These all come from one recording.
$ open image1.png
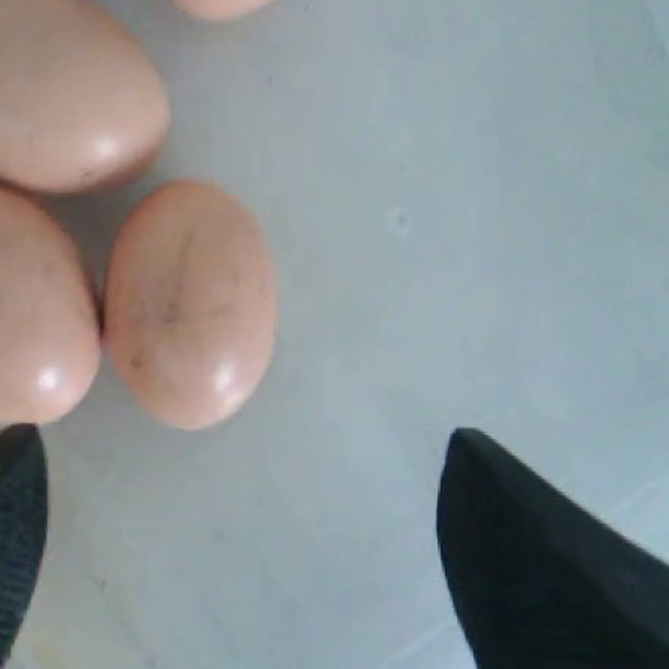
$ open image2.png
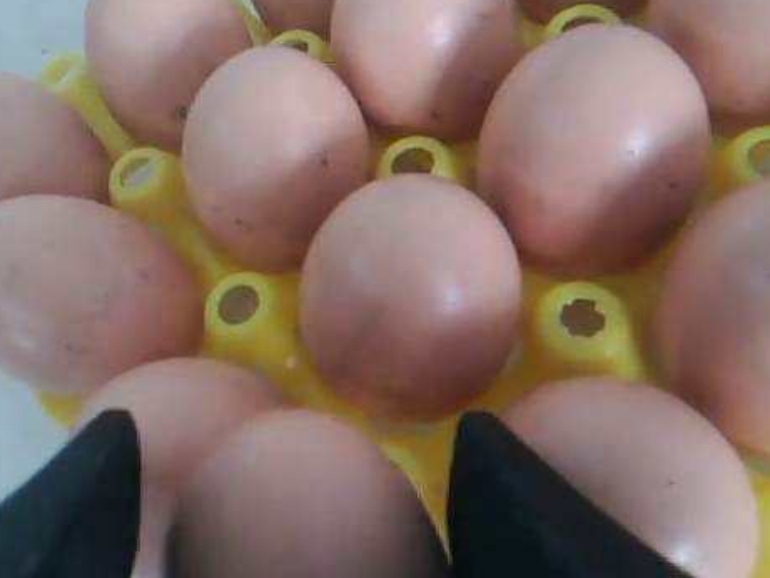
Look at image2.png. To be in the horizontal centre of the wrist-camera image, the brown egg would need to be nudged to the left.
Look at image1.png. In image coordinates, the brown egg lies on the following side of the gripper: left.
